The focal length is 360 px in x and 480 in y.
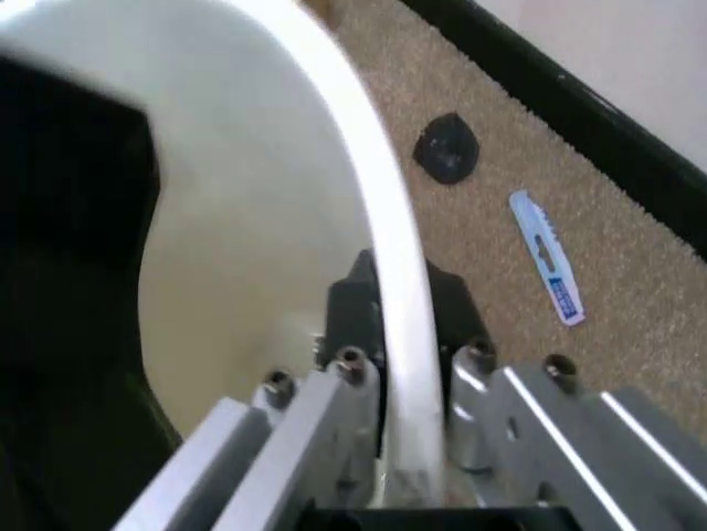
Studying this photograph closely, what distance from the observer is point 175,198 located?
0.642 feet

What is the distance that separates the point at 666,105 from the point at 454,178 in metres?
0.170

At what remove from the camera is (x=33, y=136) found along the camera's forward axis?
0.507 feet

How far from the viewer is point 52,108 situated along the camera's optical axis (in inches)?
6.10

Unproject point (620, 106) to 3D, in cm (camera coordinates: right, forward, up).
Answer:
(23.1, 30.2, 10.1)

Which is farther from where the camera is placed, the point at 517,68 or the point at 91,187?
the point at 517,68

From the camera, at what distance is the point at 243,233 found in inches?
8.04

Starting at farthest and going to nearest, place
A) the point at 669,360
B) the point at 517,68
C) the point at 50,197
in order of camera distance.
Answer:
1. the point at 517,68
2. the point at 669,360
3. the point at 50,197

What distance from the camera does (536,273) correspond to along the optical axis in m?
0.331

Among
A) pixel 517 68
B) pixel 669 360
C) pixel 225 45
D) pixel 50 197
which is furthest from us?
pixel 517 68

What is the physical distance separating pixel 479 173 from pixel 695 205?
0.172 m

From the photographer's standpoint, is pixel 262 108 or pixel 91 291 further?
pixel 91 291

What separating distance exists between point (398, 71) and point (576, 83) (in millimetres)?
188

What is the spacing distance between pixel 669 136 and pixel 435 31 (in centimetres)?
24.8

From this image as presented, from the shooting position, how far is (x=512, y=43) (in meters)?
0.354

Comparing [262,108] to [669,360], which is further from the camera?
[669,360]

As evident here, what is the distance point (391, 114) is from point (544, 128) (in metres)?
0.161

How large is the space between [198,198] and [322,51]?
111 millimetres

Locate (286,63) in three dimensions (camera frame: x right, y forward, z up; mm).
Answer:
(-22, 125, 53)

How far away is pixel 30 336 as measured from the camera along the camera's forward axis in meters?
0.183

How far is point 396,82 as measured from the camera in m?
0.425

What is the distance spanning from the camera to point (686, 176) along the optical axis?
0.284 meters

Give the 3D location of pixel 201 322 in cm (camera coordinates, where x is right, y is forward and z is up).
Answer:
(-9.1, 22.2, -2.6)
